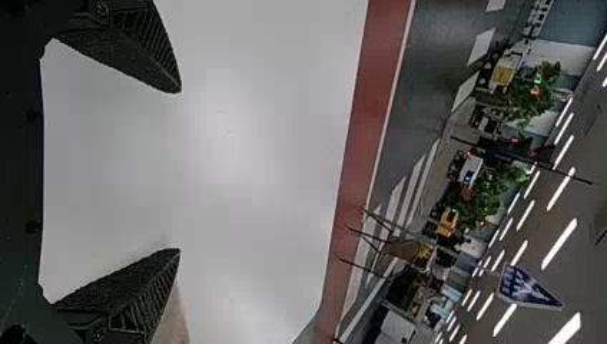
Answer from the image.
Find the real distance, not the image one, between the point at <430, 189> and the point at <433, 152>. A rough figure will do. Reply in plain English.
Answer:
Straight-line distance, the point at <430, 189> to the point at <433, 152>: 153 centimeters.
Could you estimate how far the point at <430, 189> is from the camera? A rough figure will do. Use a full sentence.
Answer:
The point at <430, 189> lies at roughly 745 centimeters from the camera.
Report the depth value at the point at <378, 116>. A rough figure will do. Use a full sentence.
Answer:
From the lens, the point at <378, 116> is about 316 centimeters away.
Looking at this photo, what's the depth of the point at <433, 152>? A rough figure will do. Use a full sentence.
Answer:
Along the camera's viewing axis, the point at <433, 152> is 624 centimeters out.
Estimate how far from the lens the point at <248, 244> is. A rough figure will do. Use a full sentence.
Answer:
The camera is separated from the point at <248, 244> by 45 centimeters.
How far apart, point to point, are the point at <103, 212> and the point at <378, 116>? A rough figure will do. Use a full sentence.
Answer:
A straight line from the point at <103, 212> to the point at <378, 116> would be 311 centimeters long.
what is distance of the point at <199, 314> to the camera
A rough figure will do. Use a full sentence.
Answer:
The point at <199, 314> is at a depth of 42 centimeters.
